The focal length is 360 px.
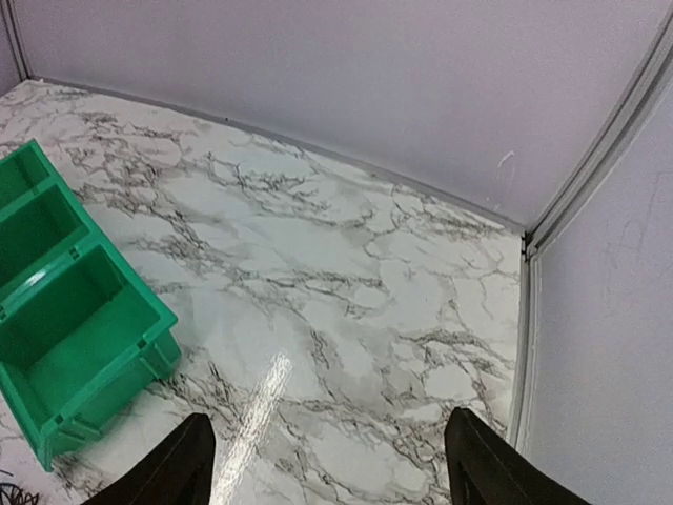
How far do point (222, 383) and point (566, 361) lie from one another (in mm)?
360

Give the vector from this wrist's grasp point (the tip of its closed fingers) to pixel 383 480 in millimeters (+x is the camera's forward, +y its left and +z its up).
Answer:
(174, -47, -147)

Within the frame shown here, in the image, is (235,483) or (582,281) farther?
(582,281)

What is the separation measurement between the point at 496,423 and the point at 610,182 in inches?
12.76

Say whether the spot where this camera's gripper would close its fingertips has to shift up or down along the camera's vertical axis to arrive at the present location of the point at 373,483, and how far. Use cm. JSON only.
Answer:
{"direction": "down", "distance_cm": 14.8}

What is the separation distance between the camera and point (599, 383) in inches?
10.28

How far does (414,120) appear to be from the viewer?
457 millimetres

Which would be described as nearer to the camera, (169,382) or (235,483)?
(235,483)

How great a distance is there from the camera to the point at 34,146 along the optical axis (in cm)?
34.9

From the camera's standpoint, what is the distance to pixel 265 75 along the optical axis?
48.1 cm

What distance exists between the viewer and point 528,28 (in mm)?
312

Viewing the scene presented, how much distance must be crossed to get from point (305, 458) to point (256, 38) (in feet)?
1.659

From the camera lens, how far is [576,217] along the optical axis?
1.390ft

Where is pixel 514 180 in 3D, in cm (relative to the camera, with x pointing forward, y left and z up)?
(46.1, -26.4, 9.8)

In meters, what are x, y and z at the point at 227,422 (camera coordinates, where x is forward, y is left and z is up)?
(0.283, 0.087, -0.149)

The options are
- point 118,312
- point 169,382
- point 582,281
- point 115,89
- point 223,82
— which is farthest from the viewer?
point 115,89

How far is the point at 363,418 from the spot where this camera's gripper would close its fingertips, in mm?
233

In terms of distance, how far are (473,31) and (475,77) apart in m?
0.059

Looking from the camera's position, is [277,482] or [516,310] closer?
[277,482]

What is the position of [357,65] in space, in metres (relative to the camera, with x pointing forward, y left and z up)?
(0.427, -0.038, 0.237)

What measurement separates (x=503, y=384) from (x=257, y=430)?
0.828ft

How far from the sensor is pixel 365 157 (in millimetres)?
525

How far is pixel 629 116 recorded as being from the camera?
1.014 ft

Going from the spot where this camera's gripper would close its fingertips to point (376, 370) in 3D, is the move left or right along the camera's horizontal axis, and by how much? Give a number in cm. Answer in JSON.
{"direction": "right", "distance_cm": 4.6}

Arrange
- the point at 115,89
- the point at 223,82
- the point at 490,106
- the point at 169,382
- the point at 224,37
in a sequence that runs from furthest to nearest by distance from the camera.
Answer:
the point at 115,89 > the point at 223,82 > the point at 224,37 > the point at 490,106 > the point at 169,382

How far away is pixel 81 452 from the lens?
0.236 m

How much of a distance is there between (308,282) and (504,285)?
244 mm
